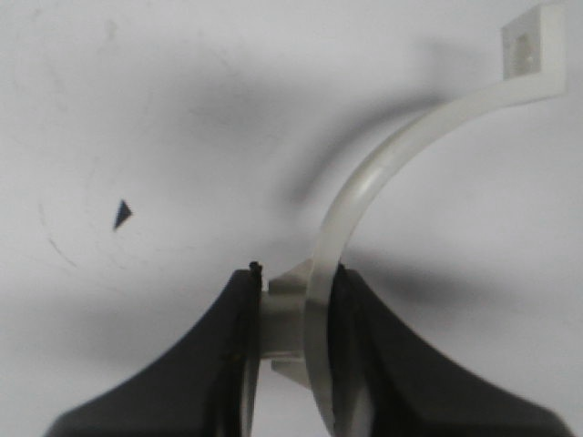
What's the depth of pixel (465, 184) in this frame?
=> 17 centimeters or so.
Not the pixel distance, the real one: how far is pixel (199, 379) from pixel (206, 349)?
=> Close to 1 centimeter.
how far apart pixel (287, 170) and pixel (465, 184)
=> Approximately 7 centimeters.
For this image, is pixel (206, 349) less than 20 centimeters away from the camera?
=> yes
